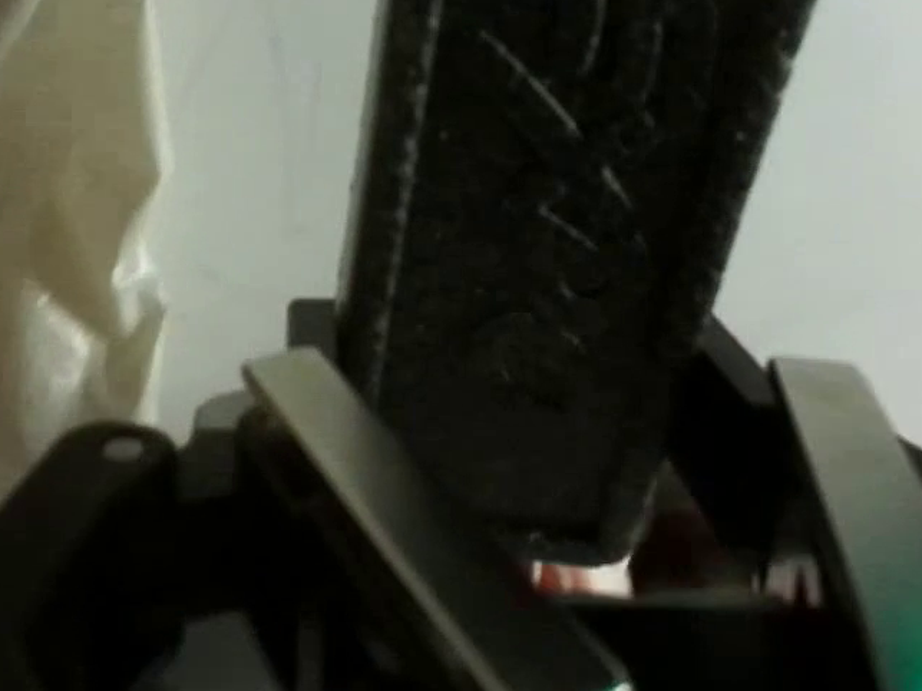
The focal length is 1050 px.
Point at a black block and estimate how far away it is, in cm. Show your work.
Pixel: (602, 50)
Edges: (379, 28), (764, 147)
Apparent size = √((764 - 379)² + (147 - 28)²) = 403 px
Real size ≈ 5.3 cm
Distance from the camera = focal length · real size / apparent size = 1050 · 5.3 / 403 = 13.8 cm
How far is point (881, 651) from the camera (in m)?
0.079
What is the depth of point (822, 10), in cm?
26.8
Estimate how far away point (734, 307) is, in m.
0.289
